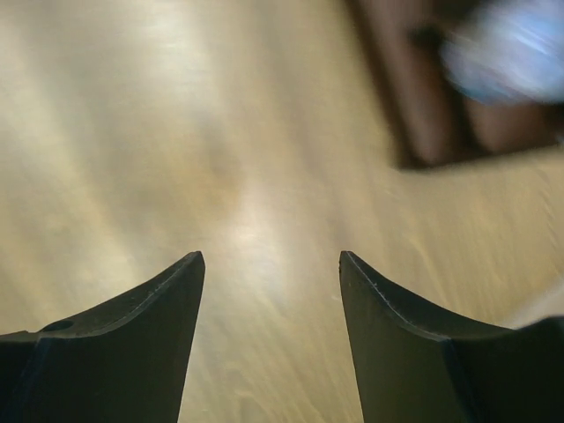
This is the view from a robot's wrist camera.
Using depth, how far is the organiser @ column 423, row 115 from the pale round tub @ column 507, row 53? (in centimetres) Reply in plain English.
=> Close to 8.7 cm.
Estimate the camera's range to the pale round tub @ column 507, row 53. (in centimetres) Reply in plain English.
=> The pale round tub @ column 507, row 53 sits about 19.1 cm away.
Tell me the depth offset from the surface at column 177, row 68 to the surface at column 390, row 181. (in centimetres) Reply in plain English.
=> It's 6.4 cm farther away.
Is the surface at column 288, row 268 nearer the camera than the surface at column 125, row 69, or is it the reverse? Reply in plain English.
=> I'd say the surface at column 125, row 69.
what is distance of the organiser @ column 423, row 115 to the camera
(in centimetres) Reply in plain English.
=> That's 27.7 cm.
